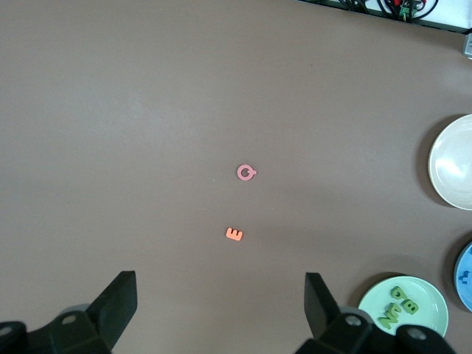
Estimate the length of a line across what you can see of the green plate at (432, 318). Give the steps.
Actual size: about 18.4 cm
Opposite edges: (360, 303), (447, 307)
Size in the image = sqrt((447 - 360)^2 + (307 - 303)^2) = 87 px
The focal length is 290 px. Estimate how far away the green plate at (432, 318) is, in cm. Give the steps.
Distance from the camera = focal length * actual size / size in the image = 290 * 18.4 / 87 = 61.3 cm
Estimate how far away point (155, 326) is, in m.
0.63
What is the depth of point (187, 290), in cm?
61.9
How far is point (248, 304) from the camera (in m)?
0.62
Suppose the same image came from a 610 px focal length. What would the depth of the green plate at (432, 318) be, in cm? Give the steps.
Distance from the camera = focal length * actual size / size in the image = 610 * 18.4 / 87 = 129.0 cm
